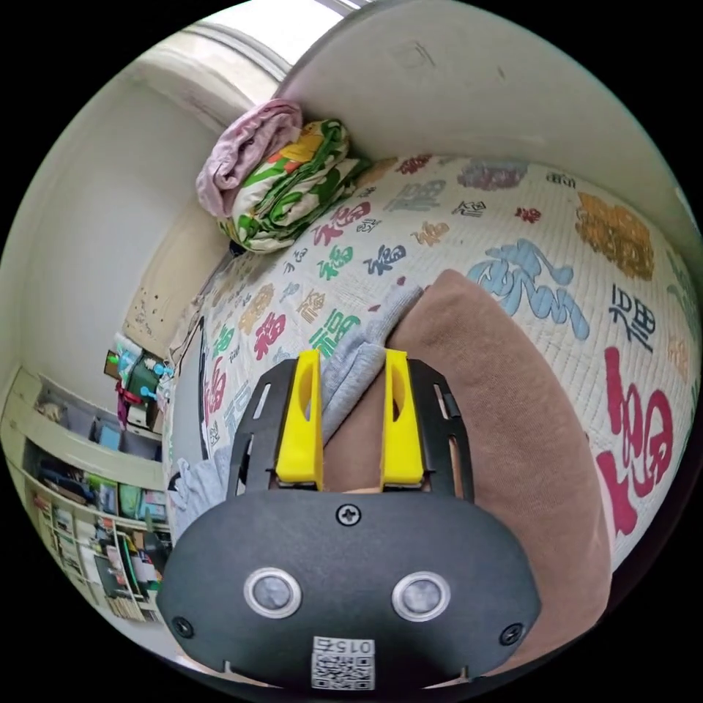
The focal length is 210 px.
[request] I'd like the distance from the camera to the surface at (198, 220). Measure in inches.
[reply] 46.6 inches
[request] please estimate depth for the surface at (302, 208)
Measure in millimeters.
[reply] 631 millimeters
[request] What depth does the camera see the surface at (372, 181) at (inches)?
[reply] 23.7 inches
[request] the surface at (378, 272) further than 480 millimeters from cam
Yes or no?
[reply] no
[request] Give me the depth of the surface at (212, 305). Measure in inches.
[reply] 43.8 inches
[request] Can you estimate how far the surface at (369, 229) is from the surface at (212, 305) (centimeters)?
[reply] 113.1 centimeters
